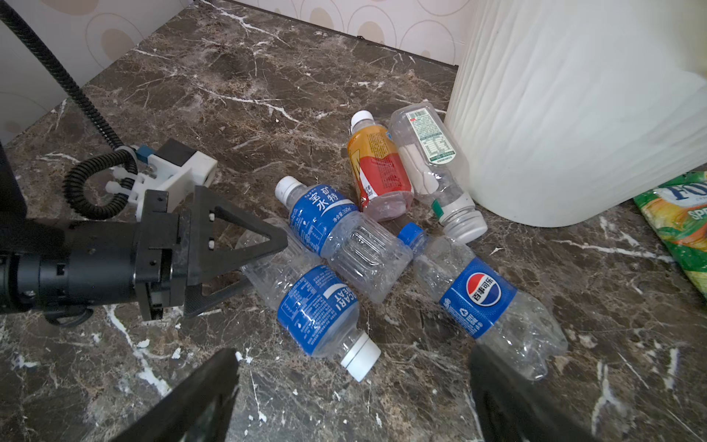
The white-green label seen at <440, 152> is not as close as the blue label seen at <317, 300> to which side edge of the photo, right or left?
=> left
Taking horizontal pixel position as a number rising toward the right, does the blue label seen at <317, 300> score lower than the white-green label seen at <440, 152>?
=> yes
